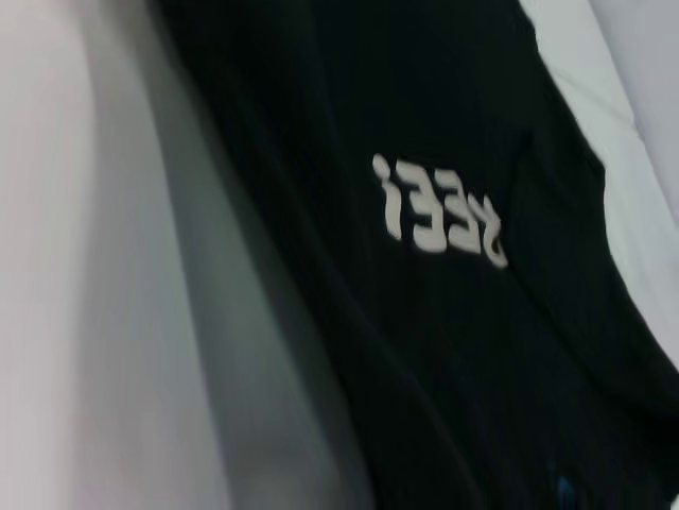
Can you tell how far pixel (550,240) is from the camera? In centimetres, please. 49.9 cm
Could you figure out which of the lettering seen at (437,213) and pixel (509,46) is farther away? pixel (509,46)
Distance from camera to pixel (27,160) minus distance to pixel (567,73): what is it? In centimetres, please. -55.2 cm
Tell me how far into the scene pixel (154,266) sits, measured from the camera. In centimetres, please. 22.4 cm
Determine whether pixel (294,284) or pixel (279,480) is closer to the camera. pixel (279,480)
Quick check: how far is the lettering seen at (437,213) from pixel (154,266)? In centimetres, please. 20.9 cm
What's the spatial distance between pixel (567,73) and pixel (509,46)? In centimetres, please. 20.4 cm
